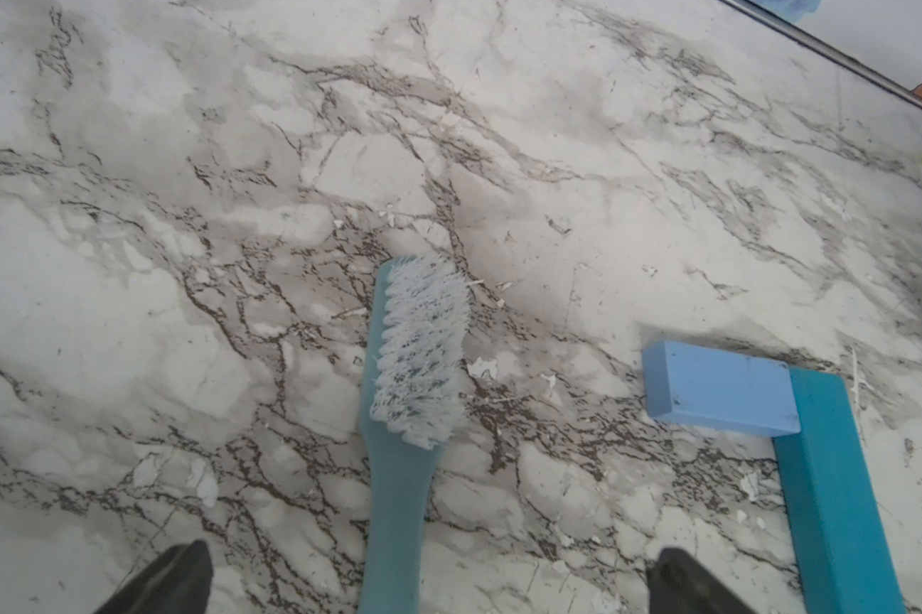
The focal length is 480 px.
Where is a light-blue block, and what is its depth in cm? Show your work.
Position in the image: (716, 388)
Edge pixels: (645, 378), (794, 400)
Apparent span = √((794 - 645)² + (400 - 378)²) = 151 px
Physical span ≈ 6.3 cm
Depth = focal length · physical span / apparent span = 480 · 6.3 / 151 = 20.0 cm
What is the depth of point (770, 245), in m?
0.256
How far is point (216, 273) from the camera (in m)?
0.183
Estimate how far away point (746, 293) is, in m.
0.240
